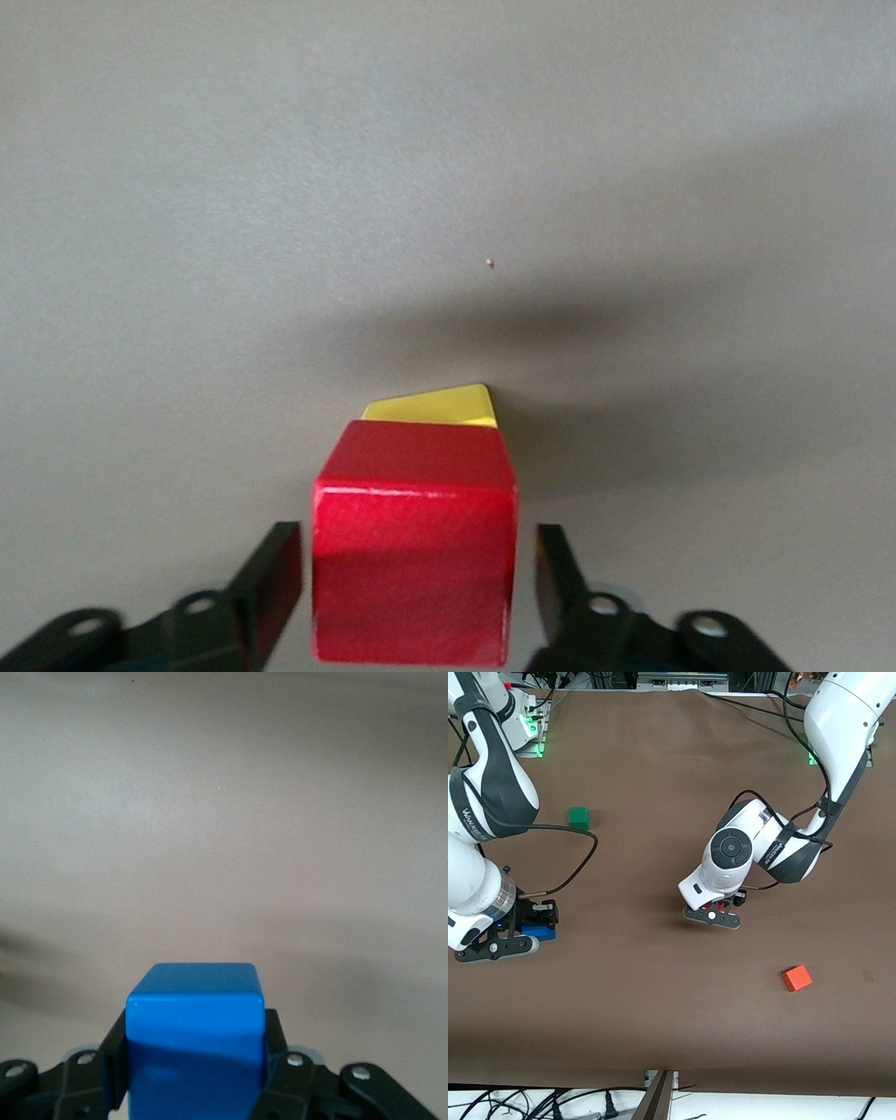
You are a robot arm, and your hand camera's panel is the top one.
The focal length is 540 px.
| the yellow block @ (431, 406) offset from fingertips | 0.2 cm right, 3.3 cm up and 4.9 cm forward |
